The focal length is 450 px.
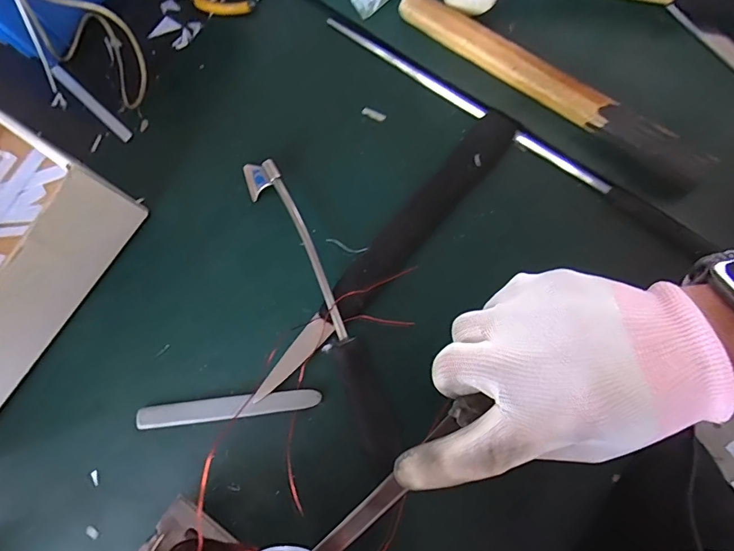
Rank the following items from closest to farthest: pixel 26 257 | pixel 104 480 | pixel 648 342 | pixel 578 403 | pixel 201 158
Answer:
1. pixel 578 403
2. pixel 648 342
3. pixel 26 257
4. pixel 104 480
5. pixel 201 158

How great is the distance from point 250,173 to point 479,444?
258 millimetres

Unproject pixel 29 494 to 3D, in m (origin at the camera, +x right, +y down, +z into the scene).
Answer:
(-0.243, 0.158, 0.321)

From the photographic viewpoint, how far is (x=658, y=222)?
1.040ft

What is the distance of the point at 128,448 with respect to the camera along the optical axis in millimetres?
317

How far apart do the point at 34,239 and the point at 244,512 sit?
0.22 meters

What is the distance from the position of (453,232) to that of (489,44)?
144 millimetres

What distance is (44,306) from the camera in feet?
1.03

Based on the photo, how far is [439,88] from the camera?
351 millimetres

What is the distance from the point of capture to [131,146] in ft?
1.22

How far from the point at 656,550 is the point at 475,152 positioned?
37.4 cm

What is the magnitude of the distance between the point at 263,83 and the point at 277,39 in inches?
1.58

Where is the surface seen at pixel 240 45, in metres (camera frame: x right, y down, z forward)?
(-0.108, -0.196, 0.381)

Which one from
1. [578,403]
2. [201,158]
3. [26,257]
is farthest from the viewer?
[201,158]

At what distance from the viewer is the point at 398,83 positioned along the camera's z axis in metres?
0.36

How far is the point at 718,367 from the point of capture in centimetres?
19.8

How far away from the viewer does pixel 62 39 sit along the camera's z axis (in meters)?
0.39

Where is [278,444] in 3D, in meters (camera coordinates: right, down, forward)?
(-0.061, 0.117, 0.308)

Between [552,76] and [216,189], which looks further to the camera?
[216,189]

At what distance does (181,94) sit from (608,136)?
0.34 meters

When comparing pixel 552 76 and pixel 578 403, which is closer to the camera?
pixel 578 403

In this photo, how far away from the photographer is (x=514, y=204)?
12.99 inches

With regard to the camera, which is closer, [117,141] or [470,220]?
[470,220]
